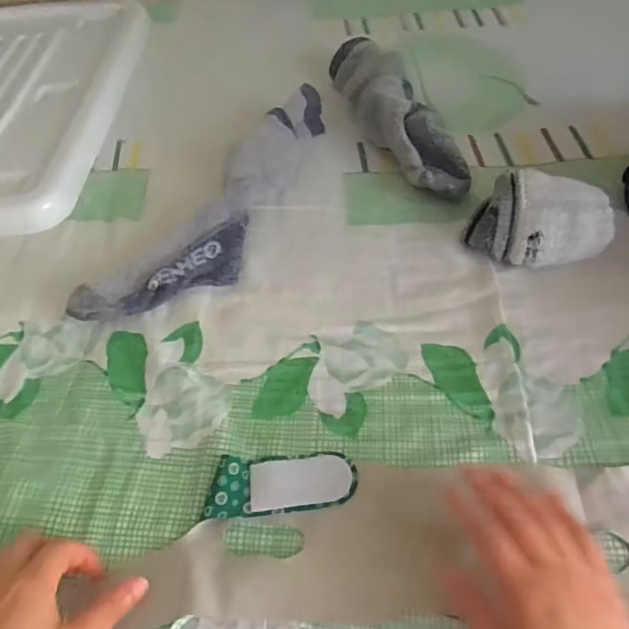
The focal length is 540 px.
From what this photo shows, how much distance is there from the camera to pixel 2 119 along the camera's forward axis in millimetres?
750

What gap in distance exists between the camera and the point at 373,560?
381 mm

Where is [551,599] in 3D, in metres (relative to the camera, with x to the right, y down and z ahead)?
(0.132, 0.159, 0.302)

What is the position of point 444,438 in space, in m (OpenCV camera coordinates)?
(0.106, 0.101, 0.440)

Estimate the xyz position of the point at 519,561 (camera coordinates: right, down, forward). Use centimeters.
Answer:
(11.9, 14.4, 31.6)

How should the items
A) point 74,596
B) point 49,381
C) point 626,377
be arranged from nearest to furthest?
point 74,596 → point 626,377 → point 49,381

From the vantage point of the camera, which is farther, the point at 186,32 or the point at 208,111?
the point at 186,32

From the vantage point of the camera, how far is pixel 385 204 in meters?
0.623

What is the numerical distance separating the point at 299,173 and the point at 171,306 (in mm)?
233

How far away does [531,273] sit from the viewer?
1.738 feet

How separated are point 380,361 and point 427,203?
0.219 meters

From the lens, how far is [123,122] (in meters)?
0.747

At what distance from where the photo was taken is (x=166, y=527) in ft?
1.343

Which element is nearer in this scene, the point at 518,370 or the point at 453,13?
the point at 518,370

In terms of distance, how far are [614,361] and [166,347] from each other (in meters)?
0.403

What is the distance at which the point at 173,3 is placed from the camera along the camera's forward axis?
936mm

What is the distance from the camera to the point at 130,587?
367 millimetres

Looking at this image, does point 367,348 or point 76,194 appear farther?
point 76,194

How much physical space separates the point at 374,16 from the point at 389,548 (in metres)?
0.818

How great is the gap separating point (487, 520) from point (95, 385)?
13.82 inches

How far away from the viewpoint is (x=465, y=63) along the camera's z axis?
800 millimetres

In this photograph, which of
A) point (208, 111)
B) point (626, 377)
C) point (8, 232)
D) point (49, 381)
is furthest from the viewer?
point (208, 111)

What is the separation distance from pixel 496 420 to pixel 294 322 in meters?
0.205
